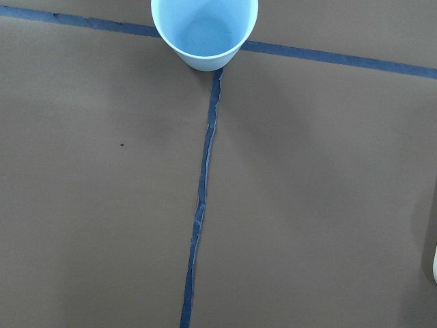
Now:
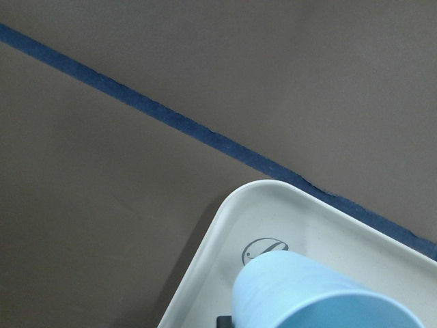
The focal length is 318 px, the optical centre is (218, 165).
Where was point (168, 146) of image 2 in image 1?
[415, 87]
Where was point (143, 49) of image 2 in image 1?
[383, 33]
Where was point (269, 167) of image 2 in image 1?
out of view
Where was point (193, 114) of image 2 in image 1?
[424, 62]
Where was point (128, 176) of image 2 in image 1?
[397, 113]
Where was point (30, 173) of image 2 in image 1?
[339, 131]
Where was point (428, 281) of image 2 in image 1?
out of view
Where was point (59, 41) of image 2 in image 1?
[333, 45]
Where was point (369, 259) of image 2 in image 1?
out of view
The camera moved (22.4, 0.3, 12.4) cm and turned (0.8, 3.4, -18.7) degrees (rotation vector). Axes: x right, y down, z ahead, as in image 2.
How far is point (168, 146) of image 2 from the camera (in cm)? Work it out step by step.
In image 1: (415, 87)
Lens distortion: small
With the camera's turn undone = (415, 87) rotated by (-0.8, -3.4, 18.7) degrees = (403, 156)
Parallax in x = 403 − 168 = 235 px
Pixels from centre = 403 − 218 = 185 px
Depth = (focal length × move right − pixels from centre × move ahead) ÷ parallax = (318 × 22.4 − 185 × 12.4) ÷ 235 = (7123.2 − 2294) ÷ 235 = 4829.2 ÷ 235 = 20.5 cm
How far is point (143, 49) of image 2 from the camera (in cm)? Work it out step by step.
In image 1: (383, 33)
Lens distortion: small
With the camera's turn undone = (383, 33) rotated by (-0.8, -3.4, 18.7) degrees = (391, 97)
Parallax in x = 391 − 143 = 248 px
Pixels from centre = 391 − 218 = 173 px
Depth = (focal length × move right − pixels from centre × move ahead) ÷ parallax = (318 × 22.4 − 173 × 12.4) ÷ 248 = (7123.2 − 2145.2) ÷ 248 = 4978 ÷ 248 = 20.1 cm
